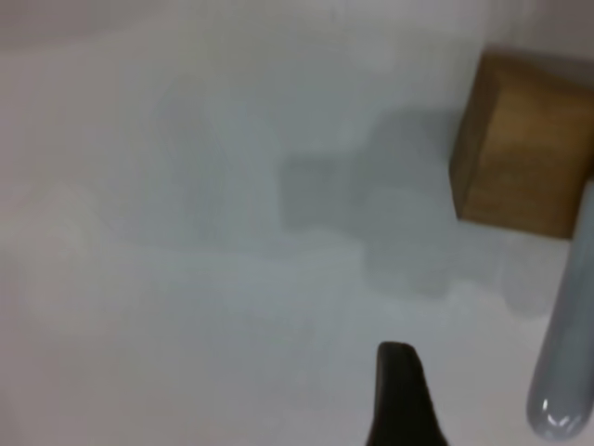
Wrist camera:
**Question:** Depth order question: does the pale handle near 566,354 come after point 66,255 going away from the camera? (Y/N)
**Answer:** N

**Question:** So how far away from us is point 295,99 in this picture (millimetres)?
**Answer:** 168mm

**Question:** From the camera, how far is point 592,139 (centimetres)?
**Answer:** 12.8cm

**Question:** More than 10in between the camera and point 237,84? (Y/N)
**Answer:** N

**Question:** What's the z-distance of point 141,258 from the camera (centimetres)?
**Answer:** 20.4cm

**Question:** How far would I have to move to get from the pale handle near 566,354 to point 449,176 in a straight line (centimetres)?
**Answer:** 5.6cm

